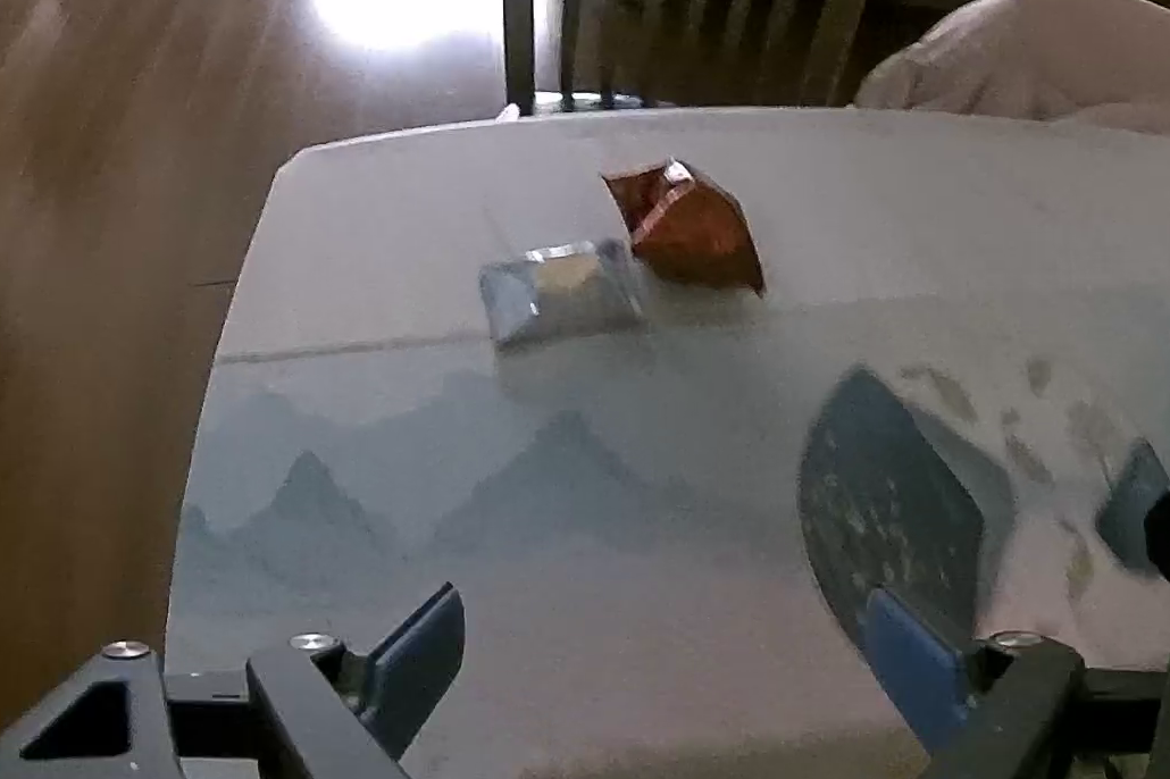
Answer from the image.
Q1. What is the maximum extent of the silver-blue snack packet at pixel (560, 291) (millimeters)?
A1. Lengthwise, the silver-blue snack packet at pixel (560, 291) comes in at around 87 mm.

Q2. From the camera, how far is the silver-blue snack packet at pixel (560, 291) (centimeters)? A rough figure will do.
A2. The distance between the lens and the silver-blue snack packet at pixel (560, 291) is 46 cm.

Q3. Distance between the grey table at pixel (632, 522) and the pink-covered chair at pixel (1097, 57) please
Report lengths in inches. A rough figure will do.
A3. The Euclidean distance from the grey table at pixel (632, 522) to the pink-covered chair at pixel (1097, 57) measures 29 in.

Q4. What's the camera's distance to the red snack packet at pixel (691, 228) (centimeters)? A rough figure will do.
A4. Measured from the camera, the red snack packet at pixel (691, 228) is 44 cm away.

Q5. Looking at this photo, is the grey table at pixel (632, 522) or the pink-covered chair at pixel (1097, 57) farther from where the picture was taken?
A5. Of the pair the grey table at pixel (632, 522) and the pink-covered chair at pixel (1097, 57), the one farther out is the pink-covered chair.

